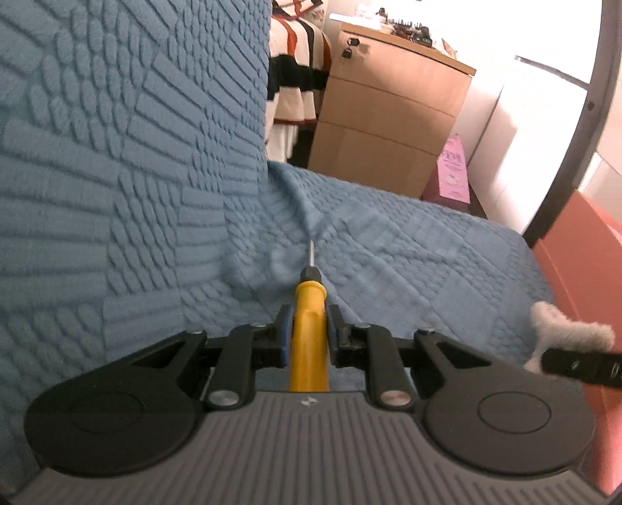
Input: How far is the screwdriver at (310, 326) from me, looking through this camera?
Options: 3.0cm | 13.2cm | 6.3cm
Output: 13.2cm
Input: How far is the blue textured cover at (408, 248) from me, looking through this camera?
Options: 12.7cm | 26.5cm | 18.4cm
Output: 26.5cm
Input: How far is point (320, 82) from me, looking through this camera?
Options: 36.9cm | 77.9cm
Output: 77.9cm
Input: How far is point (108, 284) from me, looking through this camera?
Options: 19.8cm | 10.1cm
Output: 10.1cm
